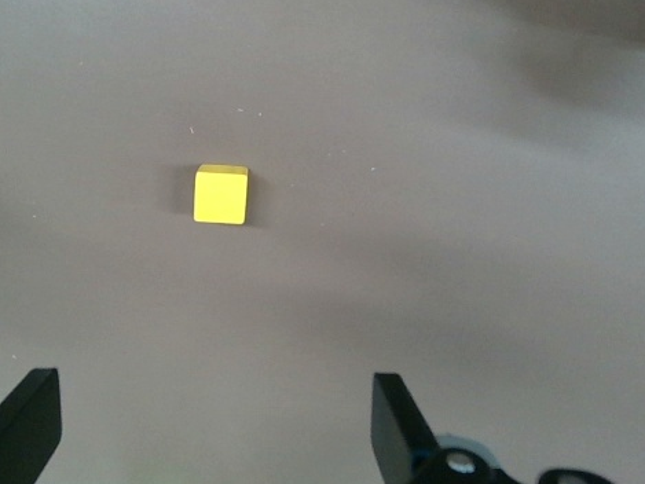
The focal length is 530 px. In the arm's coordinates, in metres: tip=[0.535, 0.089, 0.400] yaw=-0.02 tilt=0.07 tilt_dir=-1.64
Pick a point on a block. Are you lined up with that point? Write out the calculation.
Block: pixel (222, 194)
Going straight down, the gripper lands at: (242, 184)
Error right in the image ≈ -0.021 m
Error up in the image ≈ -0.010 m
Image right, in the arm's axes = (cos(yaw), sin(yaw)) = (cos(-0.02), sin(-0.02)) = (1.000, -0.020)
Image up, in the arm's axes = (-sin(yaw), cos(yaw)) = (0.020, 1.000)
Move = error right · image right + error up · image up = -0.021 · (1.000, -0.020) + (-0.010) · (0.020, 1.000) = (-0.021, -0.010) m
Goal = tip + move = (0.535, 0.089) + (-0.021, -0.010) = (0.514, 0.079) m
Length of the move = √((-0.021)² + (-0.010)²) = 0.023 m
Lined up (within 0.02 m)? 0.023 ≥ 0.02, so no
